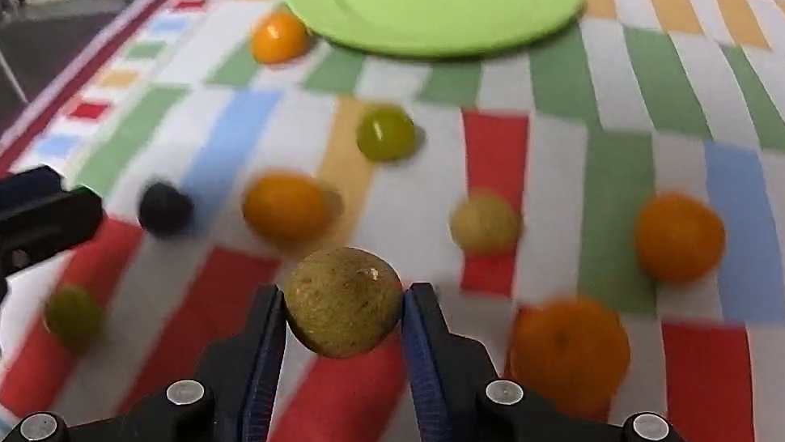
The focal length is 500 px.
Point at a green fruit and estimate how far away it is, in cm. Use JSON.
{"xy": [384, 133], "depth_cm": 23.1}
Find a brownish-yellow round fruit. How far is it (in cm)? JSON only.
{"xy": [344, 299], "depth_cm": 11.0}
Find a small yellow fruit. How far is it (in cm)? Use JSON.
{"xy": [485, 223], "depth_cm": 18.6}
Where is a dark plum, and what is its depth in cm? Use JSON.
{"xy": [164, 207], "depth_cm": 21.8}
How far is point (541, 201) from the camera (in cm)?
21.3
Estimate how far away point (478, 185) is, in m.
0.225
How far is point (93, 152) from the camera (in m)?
0.285
